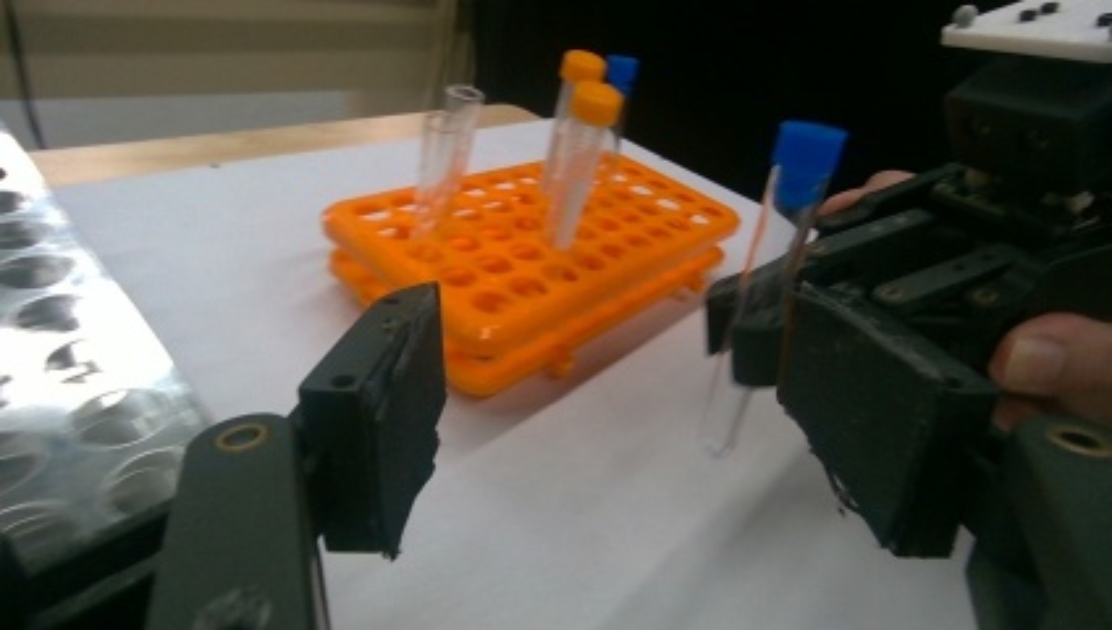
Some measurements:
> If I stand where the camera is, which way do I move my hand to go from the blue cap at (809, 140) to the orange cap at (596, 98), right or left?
left
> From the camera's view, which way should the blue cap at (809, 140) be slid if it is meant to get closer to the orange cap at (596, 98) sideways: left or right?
left
